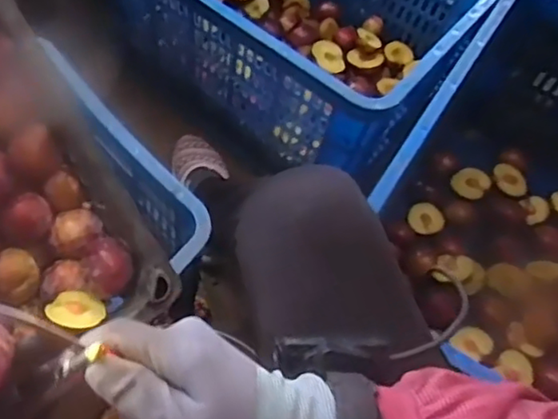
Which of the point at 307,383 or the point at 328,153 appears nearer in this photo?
the point at 307,383

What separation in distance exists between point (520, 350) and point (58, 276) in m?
0.655

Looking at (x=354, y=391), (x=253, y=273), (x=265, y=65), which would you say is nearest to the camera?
(x=354, y=391)

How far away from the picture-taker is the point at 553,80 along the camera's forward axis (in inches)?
38.88

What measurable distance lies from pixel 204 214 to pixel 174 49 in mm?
413

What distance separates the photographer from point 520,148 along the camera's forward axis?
105.9 centimetres

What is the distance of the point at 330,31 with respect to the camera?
113.5 cm

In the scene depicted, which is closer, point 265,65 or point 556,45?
point 265,65

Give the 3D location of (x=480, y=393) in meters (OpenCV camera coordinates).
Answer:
(0.105, 0.099, 0.369)

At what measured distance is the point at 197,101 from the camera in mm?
1027

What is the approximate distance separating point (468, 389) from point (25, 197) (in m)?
0.427

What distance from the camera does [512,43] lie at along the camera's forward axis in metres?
1.000

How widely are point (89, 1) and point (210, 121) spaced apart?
0.289 m

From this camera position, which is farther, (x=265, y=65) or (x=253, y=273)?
(x=265, y=65)

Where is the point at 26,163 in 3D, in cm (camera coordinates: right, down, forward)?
(-24.4, -4.4, 55.5)

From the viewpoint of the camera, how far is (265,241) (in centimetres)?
55.4

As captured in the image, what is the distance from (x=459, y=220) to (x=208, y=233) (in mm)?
507

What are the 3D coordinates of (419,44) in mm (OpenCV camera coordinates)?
(237, -294, 1119)

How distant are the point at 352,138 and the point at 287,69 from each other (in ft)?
0.411

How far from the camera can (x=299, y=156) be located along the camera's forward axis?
3.125ft

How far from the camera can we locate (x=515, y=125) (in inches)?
41.43

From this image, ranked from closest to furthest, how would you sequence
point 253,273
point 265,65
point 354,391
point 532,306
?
point 354,391
point 253,273
point 265,65
point 532,306

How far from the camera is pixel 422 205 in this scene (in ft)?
3.380
